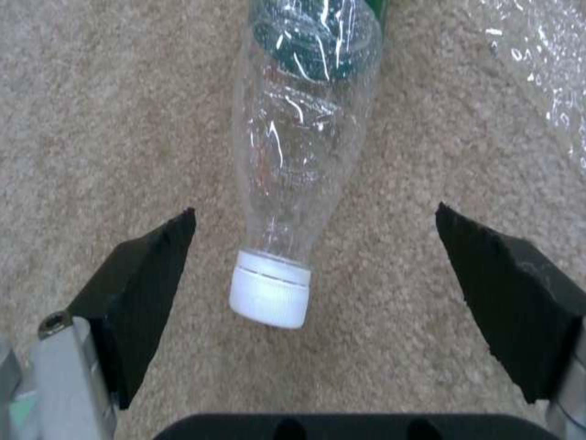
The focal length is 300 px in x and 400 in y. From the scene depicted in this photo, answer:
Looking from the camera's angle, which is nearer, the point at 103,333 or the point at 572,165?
the point at 103,333

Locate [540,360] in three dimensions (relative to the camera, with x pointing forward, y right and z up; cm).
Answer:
(7.5, 6.3, -2.7)

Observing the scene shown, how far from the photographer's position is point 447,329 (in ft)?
0.456

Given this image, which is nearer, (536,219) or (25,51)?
(536,219)

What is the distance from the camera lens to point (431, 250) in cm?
14.5

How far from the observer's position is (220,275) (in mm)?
157

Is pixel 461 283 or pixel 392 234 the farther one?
pixel 392 234

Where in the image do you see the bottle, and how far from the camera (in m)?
(302, 146), 0.115 m

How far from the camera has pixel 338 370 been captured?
0.468 ft

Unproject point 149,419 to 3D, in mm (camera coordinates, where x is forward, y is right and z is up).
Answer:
(151, -74, -76)

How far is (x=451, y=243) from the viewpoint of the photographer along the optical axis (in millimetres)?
112

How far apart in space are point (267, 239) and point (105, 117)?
5.22 inches

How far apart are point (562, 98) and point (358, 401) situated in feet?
0.494

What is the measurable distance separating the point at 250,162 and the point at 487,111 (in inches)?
4.84

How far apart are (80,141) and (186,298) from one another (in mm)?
102

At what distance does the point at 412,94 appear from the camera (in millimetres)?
157

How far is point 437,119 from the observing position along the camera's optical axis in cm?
15.3

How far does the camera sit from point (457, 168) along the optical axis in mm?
149
